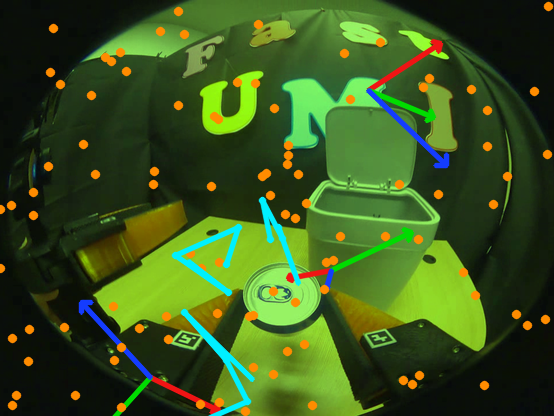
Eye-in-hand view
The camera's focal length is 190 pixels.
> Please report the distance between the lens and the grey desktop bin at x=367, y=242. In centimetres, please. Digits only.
22.9
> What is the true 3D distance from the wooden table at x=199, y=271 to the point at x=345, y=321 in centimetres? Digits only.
51.5
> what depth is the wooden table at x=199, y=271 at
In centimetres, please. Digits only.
49.4
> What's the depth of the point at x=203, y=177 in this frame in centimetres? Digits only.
79.0
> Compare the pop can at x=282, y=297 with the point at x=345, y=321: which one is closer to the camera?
point at x=345, y=321
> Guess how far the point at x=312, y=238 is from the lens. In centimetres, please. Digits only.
28.1
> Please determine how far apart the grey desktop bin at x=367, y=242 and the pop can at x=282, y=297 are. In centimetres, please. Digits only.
16.3
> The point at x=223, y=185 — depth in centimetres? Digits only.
77.1
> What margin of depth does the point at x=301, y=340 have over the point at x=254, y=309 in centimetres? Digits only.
15.5
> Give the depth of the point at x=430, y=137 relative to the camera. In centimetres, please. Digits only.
40.5
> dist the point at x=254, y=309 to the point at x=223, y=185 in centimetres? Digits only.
71.8
